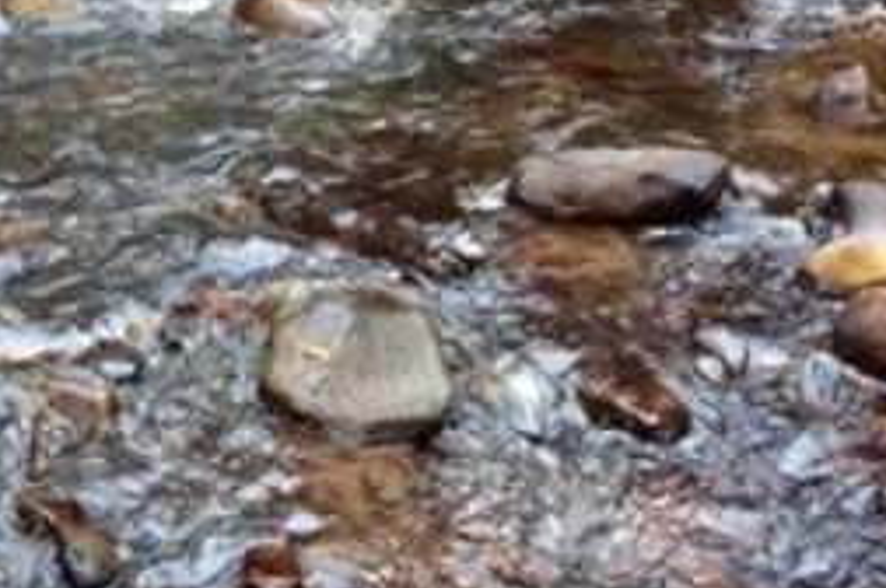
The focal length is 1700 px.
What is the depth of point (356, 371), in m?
3.246
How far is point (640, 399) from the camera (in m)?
3.260
